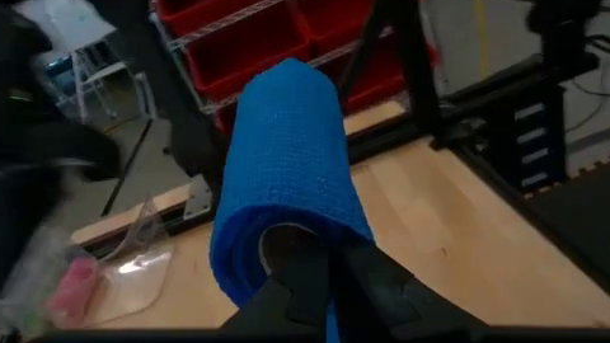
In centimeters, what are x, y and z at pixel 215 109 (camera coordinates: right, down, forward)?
(-42.6, -29.2, 194.1)

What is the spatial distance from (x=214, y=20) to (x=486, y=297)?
1689 mm

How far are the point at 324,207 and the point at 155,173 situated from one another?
325.3 cm

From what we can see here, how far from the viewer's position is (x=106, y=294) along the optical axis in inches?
24.66

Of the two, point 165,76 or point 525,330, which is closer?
point 525,330

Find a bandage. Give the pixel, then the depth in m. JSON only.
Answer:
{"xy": [287, 158], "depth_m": 0.113}

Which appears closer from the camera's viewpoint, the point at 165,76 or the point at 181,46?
the point at 165,76

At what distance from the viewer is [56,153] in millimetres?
241

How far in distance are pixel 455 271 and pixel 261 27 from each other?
66.99 inches

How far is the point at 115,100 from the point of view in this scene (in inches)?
188.64

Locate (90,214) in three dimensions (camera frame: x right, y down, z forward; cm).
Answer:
(-156.4, 31.1, 293.6)

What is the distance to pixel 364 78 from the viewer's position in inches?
79.48

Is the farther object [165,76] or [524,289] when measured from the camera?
[165,76]

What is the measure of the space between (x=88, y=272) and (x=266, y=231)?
2.176ft

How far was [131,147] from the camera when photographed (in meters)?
3.841

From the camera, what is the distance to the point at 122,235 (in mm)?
742

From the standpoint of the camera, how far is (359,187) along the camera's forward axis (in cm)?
63.0

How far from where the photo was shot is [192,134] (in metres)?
0.615
